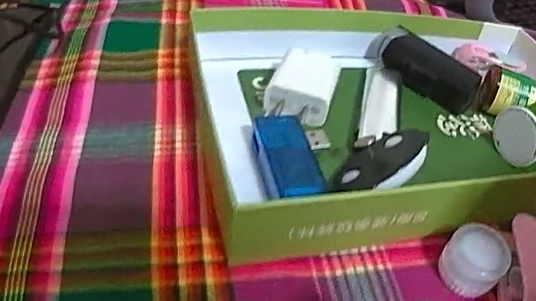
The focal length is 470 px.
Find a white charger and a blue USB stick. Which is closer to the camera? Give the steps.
White charger: pixel (302, 82), depth ≈ 22.9 cm
Blue USB stick: pixel (283, 154), depth ≈ 19.7 cm
Comparison: 19.7 < 22.9
Answer: blue USB stick
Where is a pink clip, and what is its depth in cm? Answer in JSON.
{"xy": [531, 268], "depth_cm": 17.5}
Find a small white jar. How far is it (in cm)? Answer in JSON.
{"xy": [473, 261], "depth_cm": 17.8}
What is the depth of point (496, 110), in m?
0.273
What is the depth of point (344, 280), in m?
0.181
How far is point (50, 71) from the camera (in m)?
0.231
